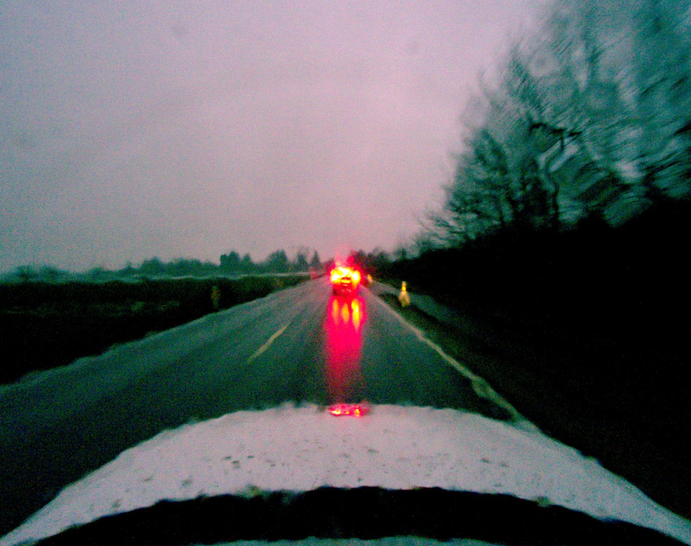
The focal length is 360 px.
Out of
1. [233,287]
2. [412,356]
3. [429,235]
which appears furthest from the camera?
[429,235]

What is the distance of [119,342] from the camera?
9302 millimetres

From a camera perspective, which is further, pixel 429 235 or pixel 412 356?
pixel 429 235

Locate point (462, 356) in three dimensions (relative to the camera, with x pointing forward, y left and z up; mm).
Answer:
(6659, -2148, -1500)

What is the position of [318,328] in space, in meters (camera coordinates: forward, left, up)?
(9.47, 0.70, -1.43)

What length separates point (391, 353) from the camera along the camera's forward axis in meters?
6.55

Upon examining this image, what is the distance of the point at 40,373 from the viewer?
6.48 m

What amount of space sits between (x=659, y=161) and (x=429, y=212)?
22961mm

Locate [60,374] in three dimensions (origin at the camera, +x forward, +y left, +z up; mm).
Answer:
(6183, 4900, -1730)

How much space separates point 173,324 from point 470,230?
50.6 feet

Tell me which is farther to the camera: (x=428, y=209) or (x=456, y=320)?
(x=428, y=209)

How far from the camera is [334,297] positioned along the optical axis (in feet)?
74.1

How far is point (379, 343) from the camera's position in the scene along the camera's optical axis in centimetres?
746

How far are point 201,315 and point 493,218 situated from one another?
52.6ft

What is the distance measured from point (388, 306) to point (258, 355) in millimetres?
9025

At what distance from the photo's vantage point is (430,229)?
103 ft

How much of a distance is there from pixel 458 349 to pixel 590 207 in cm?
904

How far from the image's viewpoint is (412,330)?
9316 millimetres

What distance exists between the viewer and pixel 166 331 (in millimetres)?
10169

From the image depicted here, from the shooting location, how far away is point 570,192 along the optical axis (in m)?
13.9

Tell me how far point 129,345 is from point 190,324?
3.18 metres

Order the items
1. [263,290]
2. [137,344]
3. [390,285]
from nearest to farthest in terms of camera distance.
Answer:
[137,344], [390,285], [263,290]

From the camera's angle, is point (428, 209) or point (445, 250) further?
point (428, 209)
